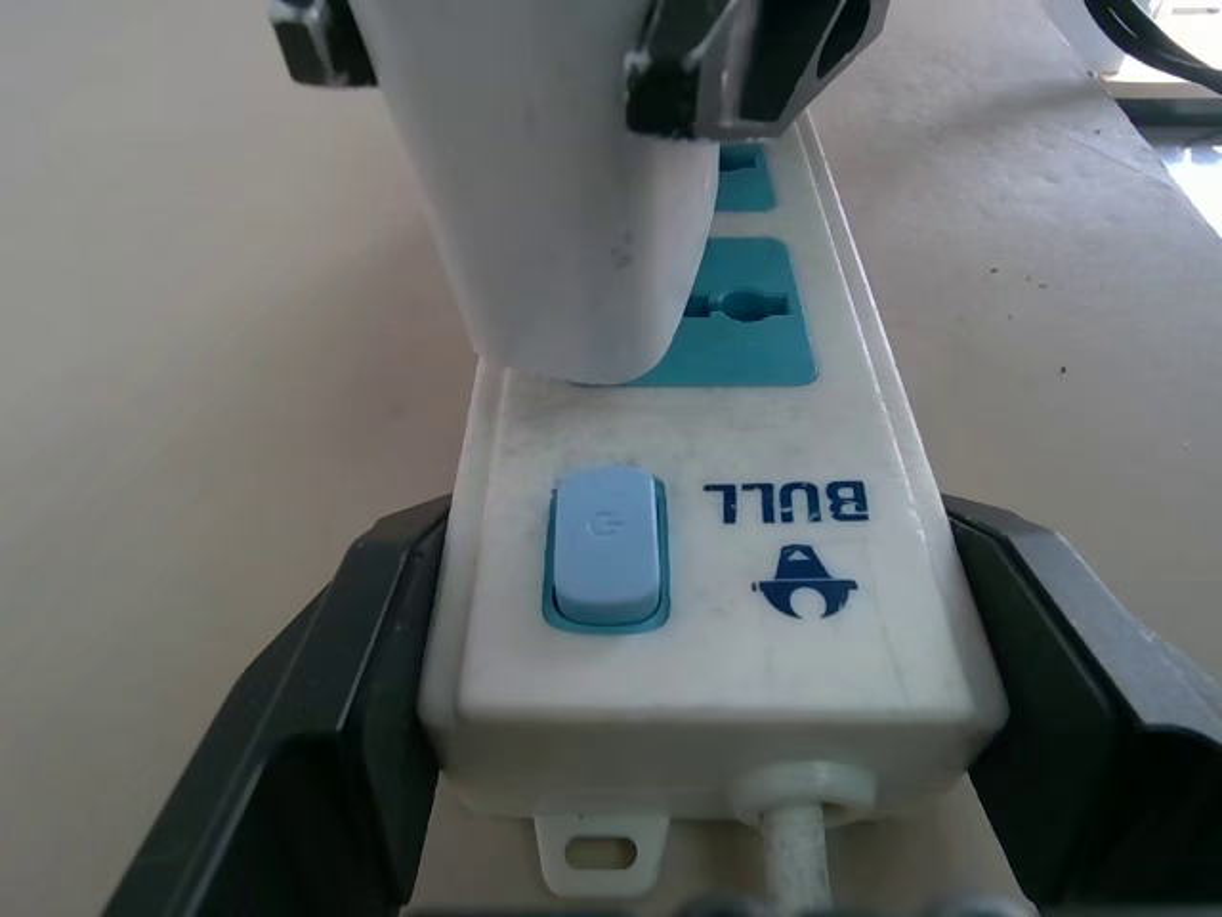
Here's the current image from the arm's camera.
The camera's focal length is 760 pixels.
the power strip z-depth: 3.0 inches.
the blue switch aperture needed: 0.5 inches.
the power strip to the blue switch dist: 0.8 inches.
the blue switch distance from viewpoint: 3.1 inches.
